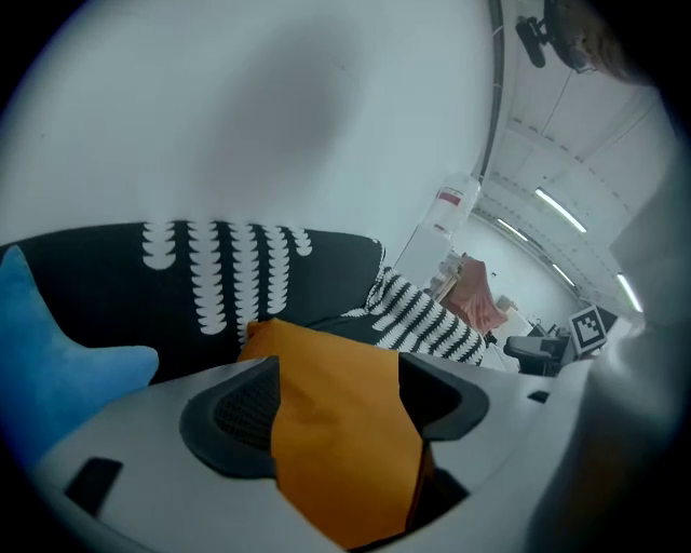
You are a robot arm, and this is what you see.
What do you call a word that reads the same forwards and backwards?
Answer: A palindrome
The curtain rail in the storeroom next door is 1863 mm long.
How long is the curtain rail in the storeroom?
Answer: 1863 mm
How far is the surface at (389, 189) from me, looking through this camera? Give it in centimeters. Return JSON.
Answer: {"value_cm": 53.5}
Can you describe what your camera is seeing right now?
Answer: I see an orange item between my gripper's fingers, with a blue soft item and black-and-white patterned fabric items nearby, in a white-walled room with a lit ceiling.
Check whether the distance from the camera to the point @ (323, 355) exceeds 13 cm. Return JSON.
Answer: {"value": true}
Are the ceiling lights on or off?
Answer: The ceiling lights are on.
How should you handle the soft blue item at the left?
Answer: Grip it gently and lift it slowly so the soft material isn't pulled or torn.
